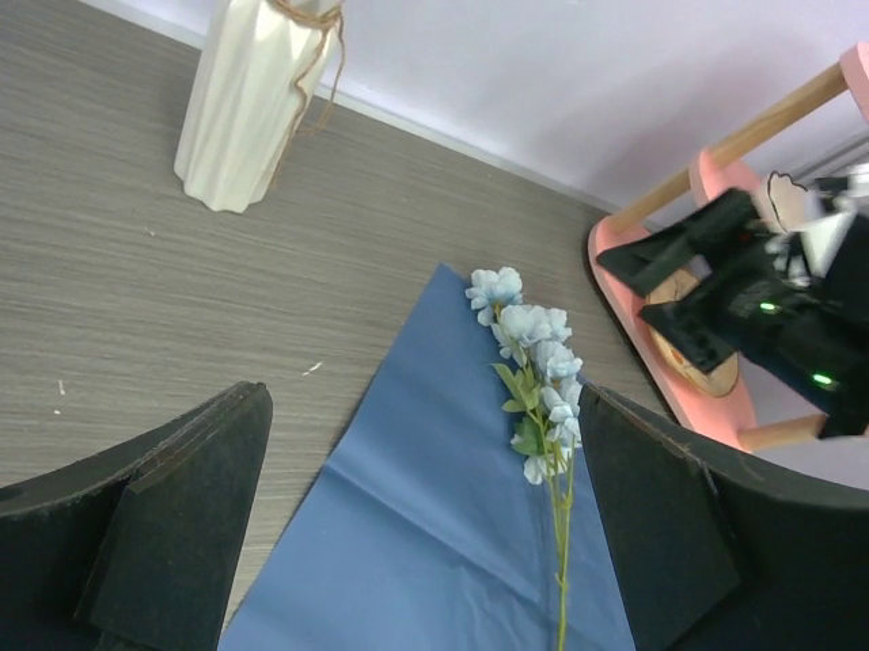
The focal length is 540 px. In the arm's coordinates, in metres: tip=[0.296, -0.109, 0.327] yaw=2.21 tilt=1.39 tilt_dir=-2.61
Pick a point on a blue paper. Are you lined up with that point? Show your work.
Blue paper: at (417, 548)
Going straight down, the gripper lands at: (204, 522)
Error right in the picture ≈ 0.180 m
Error up in the picture ≈ -0.009 m
Picture right, in the arm's axes = (cos(yaw), sin(yaw)) = (cos(2.21), sin(2.21)) = (-0.597, 0.803)
Picture up, in the arm's axes = (-sin(yaw), cos(yaw)) = (-0.803, -0.597)
Move = error right * picture right + error up * picture up = 0.180 * (-0.597, 0.803) + (-0.009) * (-0.803, -0.597) = (-0.100, 0.150) m
Goal = tip + move = (0.296, -0.109) + (-0.100, 0.150) = (0.196, 0.041) m
Length of the move = sqrt((-0.100)^2 + 0.150^2) = 0.180 m
Lined up (within 0.02 m)? 0.180 >= 0.02, so no
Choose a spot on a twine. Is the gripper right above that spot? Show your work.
Twine: at (327, 21)
Going straight down, the gripper lands at: (204, 522)
Error right in the picture ≈ -0.019 m (measured parallel to the ground, though from here the point appears right of the landing spot)
Error up in the picture ≈ 0.273 m
Picture right, in the arm's axes = (cos(yaw), sin(yaw)) = (cos(2.21), sin(2.21)) = (-0.597, 0.803)
Picture up, in the arm's axes = (-sin(yaw), cos(yaw)) = (-0.803, -0.597)
Move = error right * picture right + error up * picture up = -0.019 * (-0.597, 0.803) + 0.273 * (-0.803, -0.597) = (-0.208, -0.178) m
Goal = tip + move = (0.296, -0.109) + (-0.208, -0.178) = (0.088, -0.287) m
Length of the move = sqrt((-0.208)^2 + (-0.178)^2) = 0.274 m
Lined up (within 0.02 m)? 0.274 >= 0.02, so no
